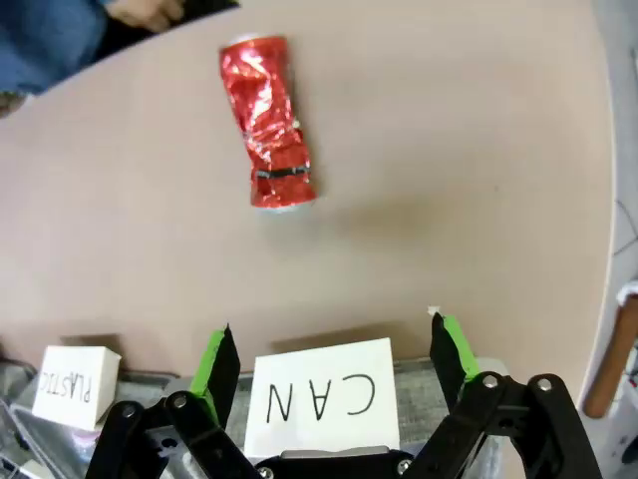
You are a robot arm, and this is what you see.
[request] In the real world, how wide is the red can at <270, 120>?
[reply] around 3.9 cm
